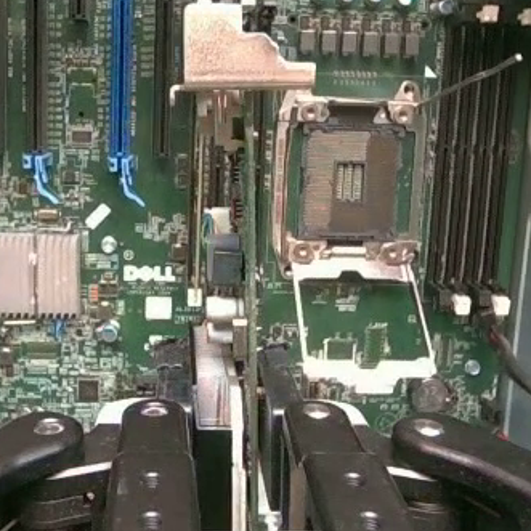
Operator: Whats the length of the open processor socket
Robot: 13.9cm
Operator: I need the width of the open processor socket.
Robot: 7.5cm
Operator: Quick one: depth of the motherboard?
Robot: 32.1cm
